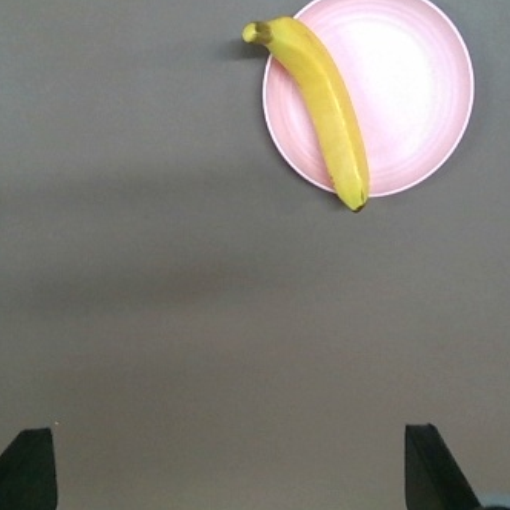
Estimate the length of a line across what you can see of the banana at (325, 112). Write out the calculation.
Physical size: about 17.7 cm
Edges: (270, 20), (369, 184)
Size in pixels = sqrt((369 - 270)^2 + (184 - 20)^2) = 192 px
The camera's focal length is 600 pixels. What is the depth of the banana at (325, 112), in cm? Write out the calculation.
Distance = focal length * physical size / size in pixels = 600 * 17.7 / 192 = 55.3 cm
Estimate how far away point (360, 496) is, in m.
0.67
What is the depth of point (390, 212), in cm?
60.3
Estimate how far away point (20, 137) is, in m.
0.60
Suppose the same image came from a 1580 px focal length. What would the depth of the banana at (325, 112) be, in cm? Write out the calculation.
Distance = focal length * physical size / size in pixels = 1580 * 17.7 / 192 = 145.7 cm
